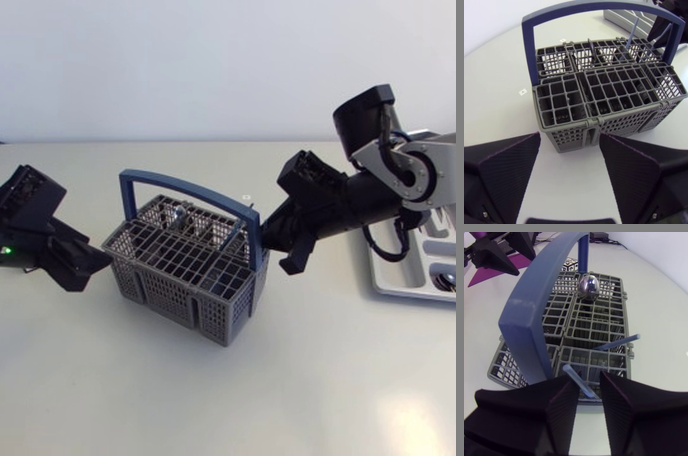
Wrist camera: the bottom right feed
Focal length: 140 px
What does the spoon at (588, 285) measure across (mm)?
30 mm
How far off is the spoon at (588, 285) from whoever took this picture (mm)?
182 mm
